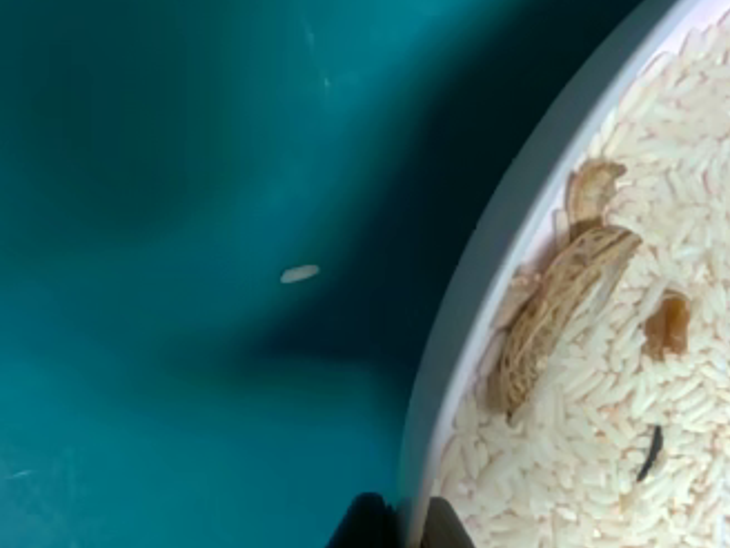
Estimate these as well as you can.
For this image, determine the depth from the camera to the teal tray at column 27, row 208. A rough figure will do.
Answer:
4 inches
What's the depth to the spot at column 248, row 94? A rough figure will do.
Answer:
4 inches
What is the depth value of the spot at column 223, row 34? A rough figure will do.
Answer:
4 inches
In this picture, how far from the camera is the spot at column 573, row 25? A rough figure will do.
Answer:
5 inches
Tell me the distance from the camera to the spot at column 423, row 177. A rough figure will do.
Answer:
5 inches
